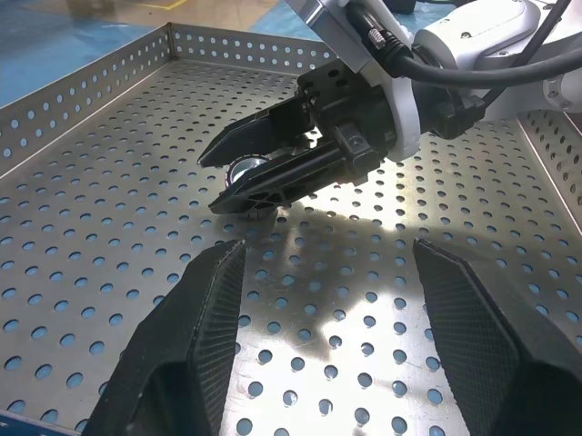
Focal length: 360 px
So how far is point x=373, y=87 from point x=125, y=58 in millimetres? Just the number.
286
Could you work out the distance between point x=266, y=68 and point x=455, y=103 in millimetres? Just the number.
284
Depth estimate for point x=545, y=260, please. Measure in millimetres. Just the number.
216
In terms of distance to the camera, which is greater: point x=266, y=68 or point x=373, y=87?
point x=266, y=68
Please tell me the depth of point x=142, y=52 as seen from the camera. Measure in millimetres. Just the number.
376
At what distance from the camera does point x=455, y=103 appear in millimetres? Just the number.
184
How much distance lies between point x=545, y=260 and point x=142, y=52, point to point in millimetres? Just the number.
408
